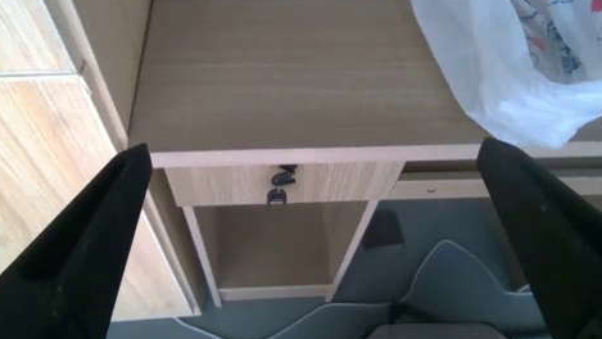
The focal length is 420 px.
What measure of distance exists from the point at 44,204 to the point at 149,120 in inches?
7.21

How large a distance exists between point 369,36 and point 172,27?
10.43 inches

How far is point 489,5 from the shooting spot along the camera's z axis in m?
0.479

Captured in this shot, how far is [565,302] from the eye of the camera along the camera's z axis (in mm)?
96

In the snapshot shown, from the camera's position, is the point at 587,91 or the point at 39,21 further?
the point at 587,91

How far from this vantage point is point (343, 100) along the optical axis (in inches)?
20.29

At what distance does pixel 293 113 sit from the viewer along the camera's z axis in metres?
0.497

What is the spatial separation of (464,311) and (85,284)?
1.189 m

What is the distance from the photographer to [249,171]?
505 mm

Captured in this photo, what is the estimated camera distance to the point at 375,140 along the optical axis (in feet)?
1.591

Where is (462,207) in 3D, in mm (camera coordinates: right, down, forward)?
(475, 113, 1292)

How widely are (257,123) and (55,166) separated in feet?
0.741

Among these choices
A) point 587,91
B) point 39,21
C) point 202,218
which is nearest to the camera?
point 39,21

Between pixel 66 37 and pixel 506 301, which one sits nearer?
pixel 66 37

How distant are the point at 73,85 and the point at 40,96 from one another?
3.6 cm

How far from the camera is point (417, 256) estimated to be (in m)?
1.193

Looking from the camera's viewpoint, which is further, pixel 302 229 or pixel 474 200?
pixel 474 200

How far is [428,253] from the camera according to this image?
1.201 metres

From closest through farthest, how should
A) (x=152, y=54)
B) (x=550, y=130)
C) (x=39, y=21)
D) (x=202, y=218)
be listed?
(x=39, y=21), (x=550, y=130), (x=152, y=54), (x=202, y=218)

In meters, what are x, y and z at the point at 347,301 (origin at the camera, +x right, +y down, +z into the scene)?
(0.118, 0.339, 1.106)

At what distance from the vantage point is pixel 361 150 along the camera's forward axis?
483 millimetres

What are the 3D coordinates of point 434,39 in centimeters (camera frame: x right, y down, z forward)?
(16.5, -16.1, 54.3)

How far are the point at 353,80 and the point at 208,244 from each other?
45.3 cm
